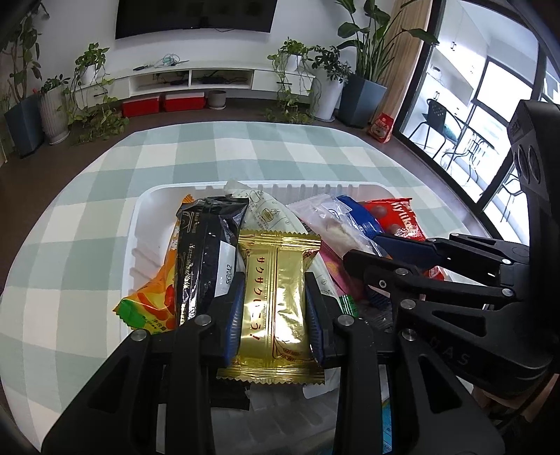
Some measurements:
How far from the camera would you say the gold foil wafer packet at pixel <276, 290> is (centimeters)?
I'd estimate 9.9 cm.
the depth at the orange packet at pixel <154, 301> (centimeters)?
Around 10.5 cm.
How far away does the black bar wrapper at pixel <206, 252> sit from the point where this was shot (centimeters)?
About 11.1 cm from the camera.
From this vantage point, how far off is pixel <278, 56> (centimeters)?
Estimated at 136.1 cm.
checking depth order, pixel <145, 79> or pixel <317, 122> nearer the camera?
Closer: pixel <145, 79>
